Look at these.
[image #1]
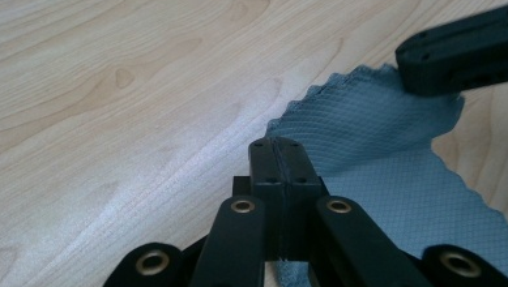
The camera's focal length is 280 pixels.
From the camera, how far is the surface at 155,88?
about 6.9 inches
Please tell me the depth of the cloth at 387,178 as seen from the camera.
about 6.2 inches
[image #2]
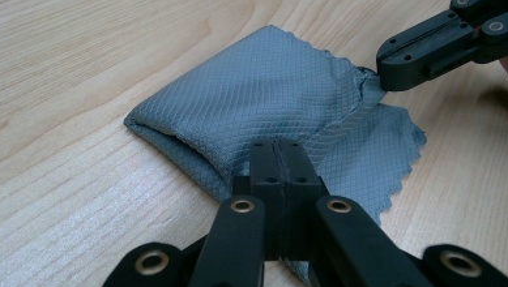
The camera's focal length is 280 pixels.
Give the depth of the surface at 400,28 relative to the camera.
about 9.9 inches
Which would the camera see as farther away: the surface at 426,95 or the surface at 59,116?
the surface at 426,95
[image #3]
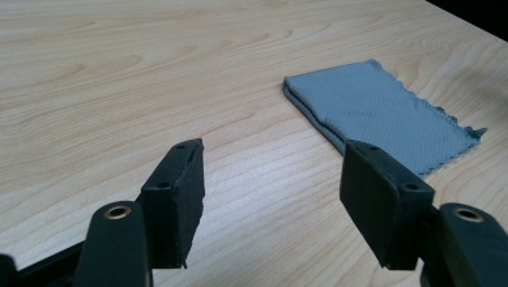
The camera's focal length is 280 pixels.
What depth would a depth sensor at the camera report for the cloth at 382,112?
about 9.4 inches
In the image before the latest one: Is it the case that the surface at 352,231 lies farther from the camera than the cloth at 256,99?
no
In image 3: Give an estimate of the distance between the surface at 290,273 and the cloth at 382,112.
about 6.3 inches
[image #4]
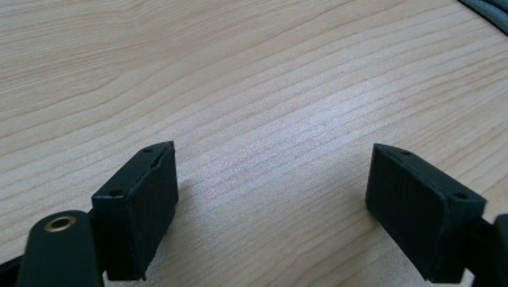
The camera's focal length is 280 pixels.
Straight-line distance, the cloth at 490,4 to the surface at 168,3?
about 7.1 inches
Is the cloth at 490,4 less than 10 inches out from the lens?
yes
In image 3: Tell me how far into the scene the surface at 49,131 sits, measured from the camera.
about 6.4 inches
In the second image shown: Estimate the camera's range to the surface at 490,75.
about 9.5 inches
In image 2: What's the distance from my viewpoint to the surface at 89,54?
about 6.3 inches
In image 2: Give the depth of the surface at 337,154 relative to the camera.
about 5.9 inches
